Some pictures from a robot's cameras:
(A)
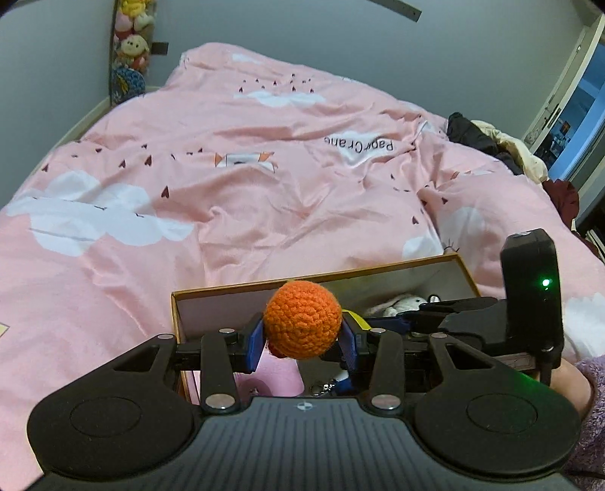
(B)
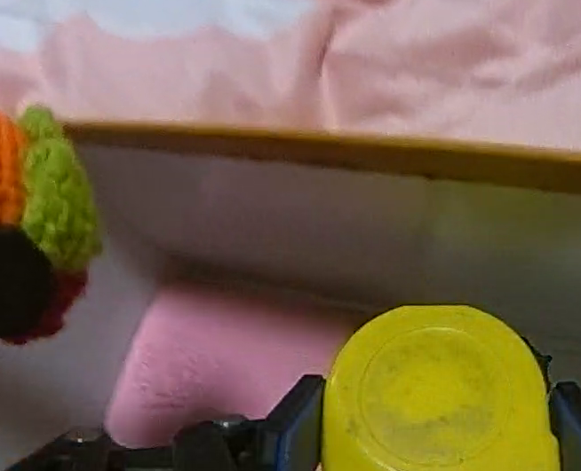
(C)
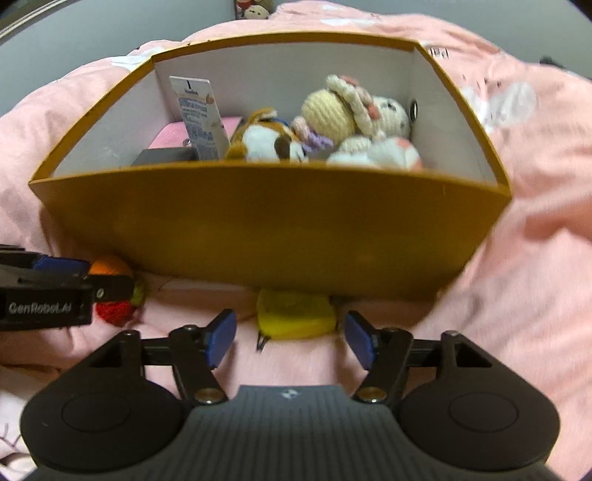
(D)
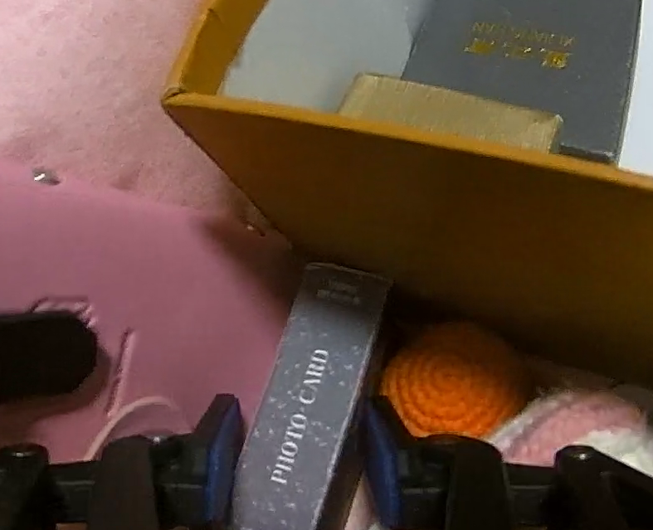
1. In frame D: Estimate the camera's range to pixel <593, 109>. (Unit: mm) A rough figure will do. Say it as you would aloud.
One hundred seventy-two millimetres
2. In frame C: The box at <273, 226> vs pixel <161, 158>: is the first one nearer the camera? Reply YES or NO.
YES
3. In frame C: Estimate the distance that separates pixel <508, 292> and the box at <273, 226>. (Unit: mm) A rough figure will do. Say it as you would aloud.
One hundred twenty-six millimetres
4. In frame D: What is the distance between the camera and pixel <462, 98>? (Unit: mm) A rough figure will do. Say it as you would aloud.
One hundred sixty millimetres
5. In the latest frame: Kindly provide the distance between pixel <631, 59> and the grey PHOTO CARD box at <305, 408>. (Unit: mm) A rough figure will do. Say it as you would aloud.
One hundred forty-eight millimetres
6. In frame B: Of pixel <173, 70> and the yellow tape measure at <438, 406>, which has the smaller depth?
The yellow tape measure at <438, 406>
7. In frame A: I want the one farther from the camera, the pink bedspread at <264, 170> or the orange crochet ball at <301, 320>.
The pink bedspread
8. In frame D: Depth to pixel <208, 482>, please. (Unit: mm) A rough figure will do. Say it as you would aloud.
Ninety-five millimetres
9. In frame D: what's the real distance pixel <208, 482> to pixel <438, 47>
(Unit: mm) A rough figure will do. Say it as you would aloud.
One hundred sixty millimetres
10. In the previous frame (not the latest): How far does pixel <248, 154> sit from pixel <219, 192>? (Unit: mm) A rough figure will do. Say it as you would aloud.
Sixty-nine millimetres
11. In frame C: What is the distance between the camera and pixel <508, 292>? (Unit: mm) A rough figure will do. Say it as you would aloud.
One hundred eight millimetres
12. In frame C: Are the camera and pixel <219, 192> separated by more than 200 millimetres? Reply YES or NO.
NO
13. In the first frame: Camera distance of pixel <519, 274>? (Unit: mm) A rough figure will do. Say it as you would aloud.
One hundred thirteen millimetres
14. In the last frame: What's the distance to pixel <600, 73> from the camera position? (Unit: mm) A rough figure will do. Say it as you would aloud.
One hundred seventy-six millimetres
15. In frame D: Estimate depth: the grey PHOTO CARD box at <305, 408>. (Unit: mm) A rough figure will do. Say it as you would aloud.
One hundred forty-three millimetres
